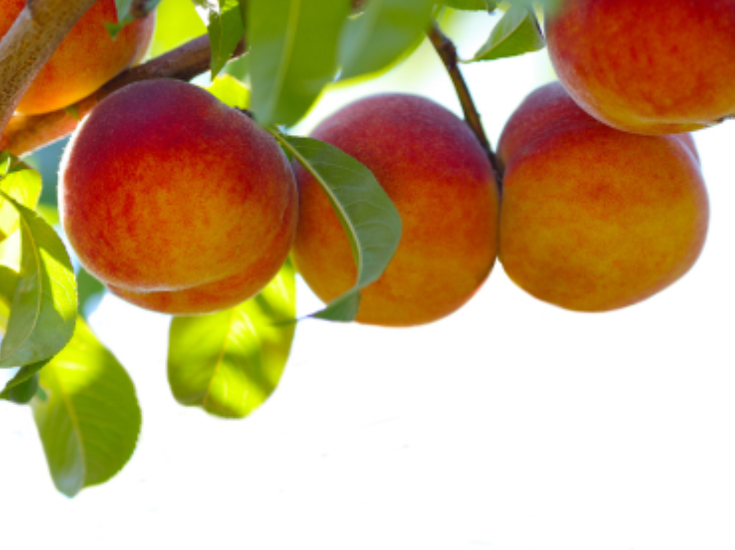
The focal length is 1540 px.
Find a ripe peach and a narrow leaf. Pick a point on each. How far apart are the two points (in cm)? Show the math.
Ripe peach: pixel (668, 30), depth ≈ 44.2 cm
Narrow leaf: pixel (353, 214), depth ≈ 45.7 cm
Offset in the image plane ≈ 10.4 cm
Depth offset = 45.7 - 44.2 = 1.5 cm
Straight-line distance = sqrt(offset in the image plane^2 + depth offset^2) = sqrt(10.4^2 + 1.5^2) = 10.5 cm
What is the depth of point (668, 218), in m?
0.500
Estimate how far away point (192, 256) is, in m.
0.458
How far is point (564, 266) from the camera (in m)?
0.508
